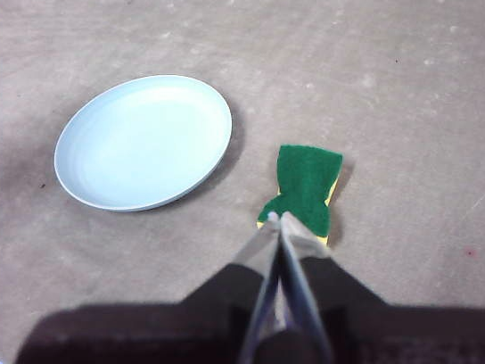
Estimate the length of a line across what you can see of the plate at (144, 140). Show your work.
Actual span ≈ 20.1 cm
Opposite edges: (55, 173), (231, 114)
Apparent span = √((231 - 55)² + (173 - 114)²) = 186 px
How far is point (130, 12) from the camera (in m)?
0.68
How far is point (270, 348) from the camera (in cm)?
10.0
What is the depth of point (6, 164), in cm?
48.6
